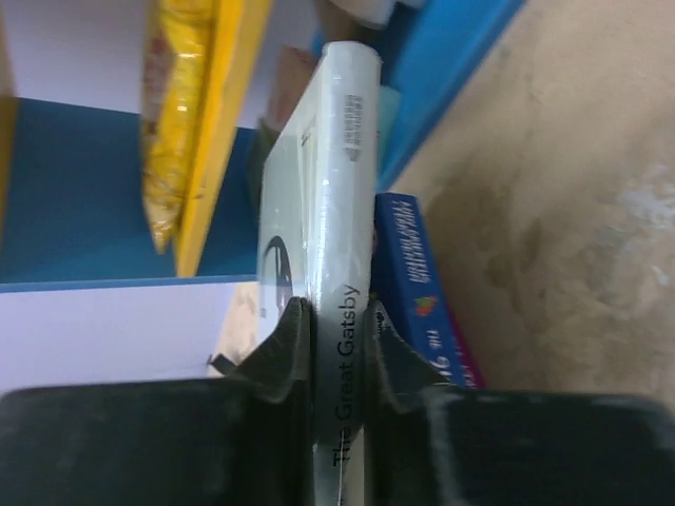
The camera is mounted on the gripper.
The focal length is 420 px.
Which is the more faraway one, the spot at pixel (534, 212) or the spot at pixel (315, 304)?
the spot at pixel (534, 212)
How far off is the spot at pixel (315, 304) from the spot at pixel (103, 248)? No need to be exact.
around 282 mm
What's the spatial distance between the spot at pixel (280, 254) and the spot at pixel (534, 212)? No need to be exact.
around 133 mm
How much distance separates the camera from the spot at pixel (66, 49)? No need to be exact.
around 408 mm
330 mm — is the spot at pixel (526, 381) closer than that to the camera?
yes
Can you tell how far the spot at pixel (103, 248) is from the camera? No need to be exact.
around 329 mm
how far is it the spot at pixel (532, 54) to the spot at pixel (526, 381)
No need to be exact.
around 173 mm
